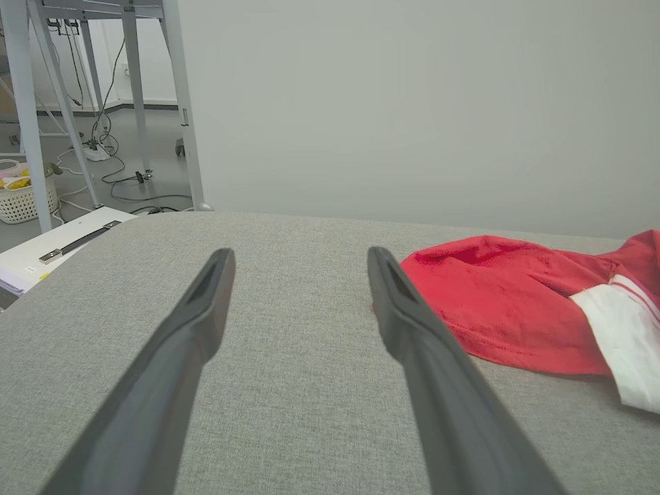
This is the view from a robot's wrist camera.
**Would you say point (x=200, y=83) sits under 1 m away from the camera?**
yes

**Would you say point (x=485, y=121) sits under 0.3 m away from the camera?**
no

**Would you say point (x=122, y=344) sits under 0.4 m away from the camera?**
yes

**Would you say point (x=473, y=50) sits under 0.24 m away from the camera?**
no

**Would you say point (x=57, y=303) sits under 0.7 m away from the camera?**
yes

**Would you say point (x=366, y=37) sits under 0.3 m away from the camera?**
no

